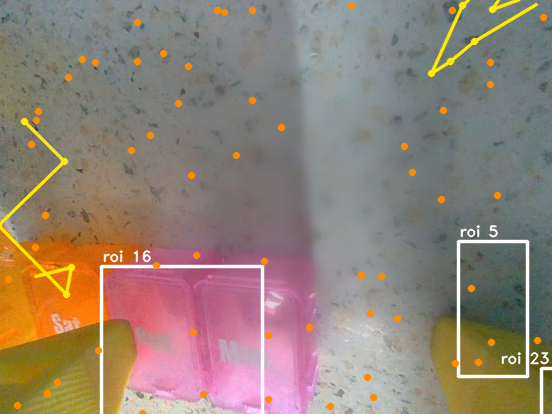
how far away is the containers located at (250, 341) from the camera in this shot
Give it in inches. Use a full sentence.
The distance from the camera to the containers located at (250, 341) is 3.3 inches.
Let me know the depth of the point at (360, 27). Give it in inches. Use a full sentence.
The point at (360, 27) is at a depth of 3.1 inches.
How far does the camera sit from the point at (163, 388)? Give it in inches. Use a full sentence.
Seen from the camera, the point at (163, 388) lies at a depth of 3.8 inches.
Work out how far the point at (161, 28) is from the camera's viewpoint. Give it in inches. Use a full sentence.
The z-distance from the camera to the point at (161, 28) is 3.7 inches.
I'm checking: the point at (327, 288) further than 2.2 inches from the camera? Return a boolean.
True
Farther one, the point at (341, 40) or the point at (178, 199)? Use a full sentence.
Of the two, the point at (341, 40) and the point at (178, 199), the farther is the point at (178, 199).
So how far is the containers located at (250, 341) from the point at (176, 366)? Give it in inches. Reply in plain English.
Straight-line distance, the containers located at (250, 341) to the point at (176, 366): 1.0 inches.
